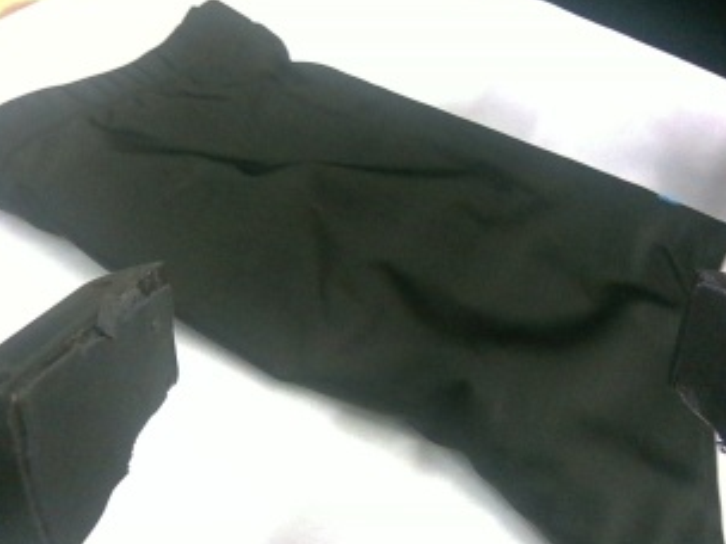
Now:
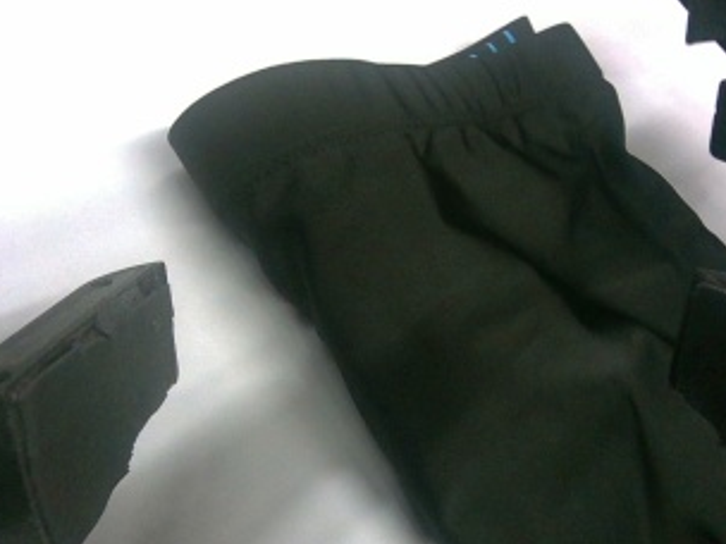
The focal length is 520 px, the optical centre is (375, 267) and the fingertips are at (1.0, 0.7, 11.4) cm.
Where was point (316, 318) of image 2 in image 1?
[62, 231]
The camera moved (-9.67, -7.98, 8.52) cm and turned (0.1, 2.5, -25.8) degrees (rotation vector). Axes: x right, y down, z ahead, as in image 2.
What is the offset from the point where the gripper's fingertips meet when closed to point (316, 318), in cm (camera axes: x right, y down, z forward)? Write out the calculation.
Match in image 1: (62, 231)
Lens distortion: small
Corrected for the turn = (62, 231) rotated by (-0.1, -2.5, 25.8) degrees = (80, 90)
Parallax in x = 80 - 316 = -236 px
Pixels from centre = 80 - 375 = -295 px
Depth = (focal length * move right - pixels from centre * move ahead) / parallax = (520 * (-9.67) - (-295) * 8.52) / (-236) = (-5028.4 - (-2513.4)) / (-236) = -2515 / (-236) = 10.7 cm
Right of the camera = (x - centre x) * depth / focal length = (316 - 375) * 10.7 / 520 = -1.2 cm
Down from the camera = (y - centre y) * depth / focal length = (318 - 267) * 10.7 / 520 = 1.0 cm
From the fingertips = (right, down, depth) - fingertips = (-1.2, 1.0, 10.7) - (1.0, 0.7, 11.4) = (-2.2, 0.3, -0.7) cm
Would closing now pinch that exact spot? maybe
